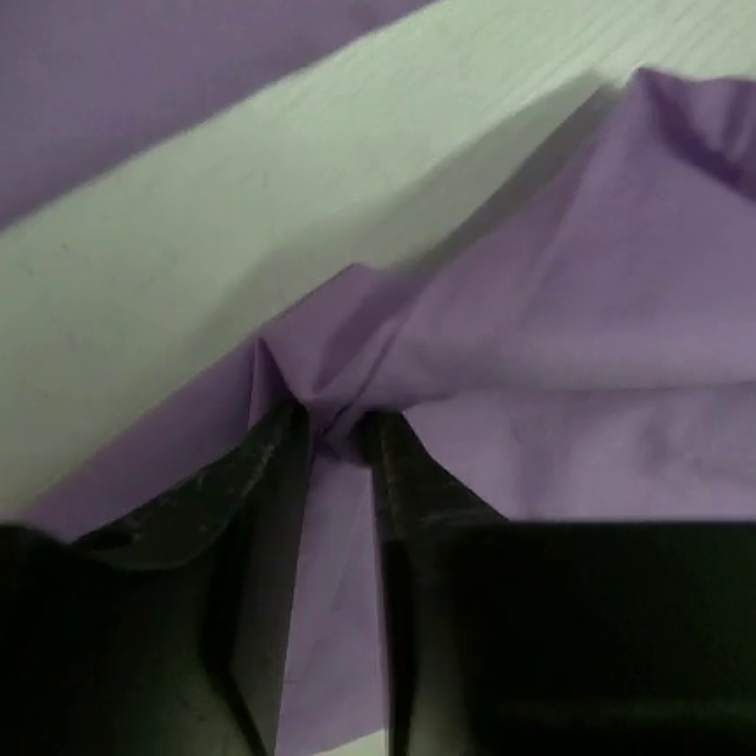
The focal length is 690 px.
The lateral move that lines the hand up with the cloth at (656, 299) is 7.0cm to the right.
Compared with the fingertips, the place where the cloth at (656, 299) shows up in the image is higher.
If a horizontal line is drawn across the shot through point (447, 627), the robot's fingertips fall above it.
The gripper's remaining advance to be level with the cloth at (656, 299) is 2.1cm.
